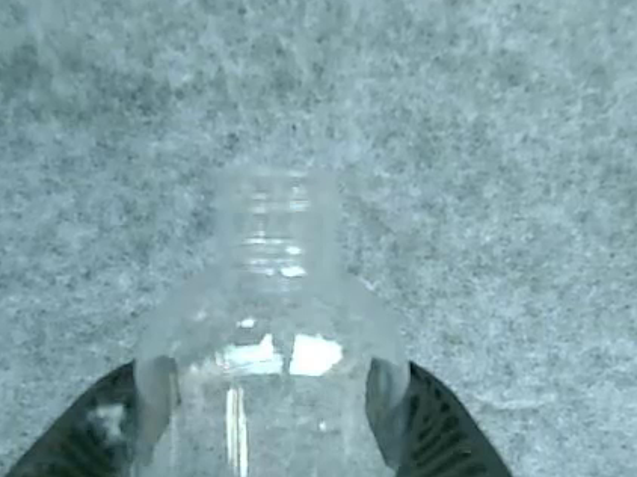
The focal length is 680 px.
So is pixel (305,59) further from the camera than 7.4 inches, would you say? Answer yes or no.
No.

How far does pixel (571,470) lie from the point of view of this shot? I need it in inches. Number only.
6.6

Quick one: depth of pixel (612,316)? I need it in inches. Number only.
6.4

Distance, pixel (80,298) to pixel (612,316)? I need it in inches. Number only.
4.8

